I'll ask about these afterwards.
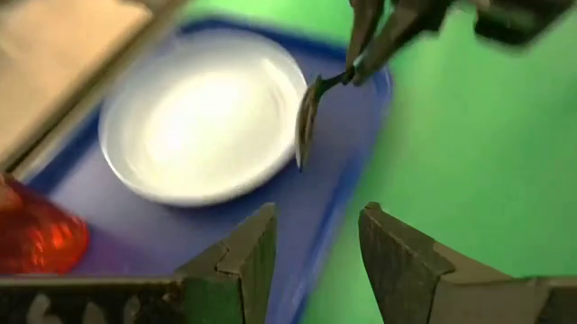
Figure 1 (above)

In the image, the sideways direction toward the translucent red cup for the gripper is left.
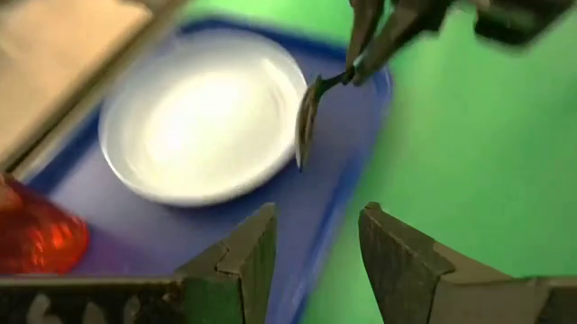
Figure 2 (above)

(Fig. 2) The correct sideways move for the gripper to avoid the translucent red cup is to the right.
